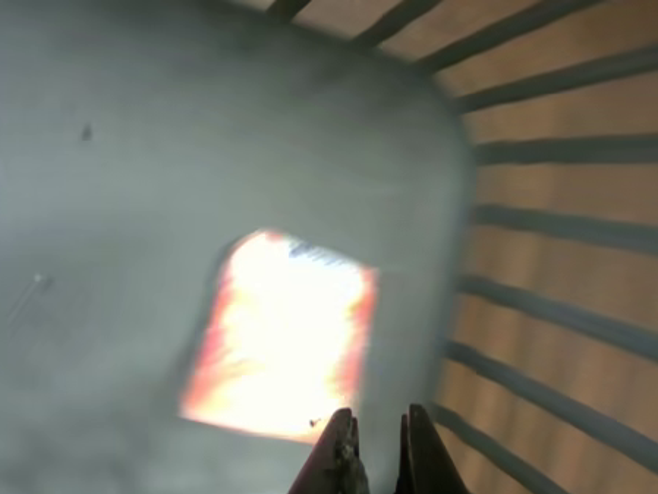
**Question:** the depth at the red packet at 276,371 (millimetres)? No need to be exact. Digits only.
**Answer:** 227

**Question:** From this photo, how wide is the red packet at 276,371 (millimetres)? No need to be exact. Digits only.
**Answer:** 78

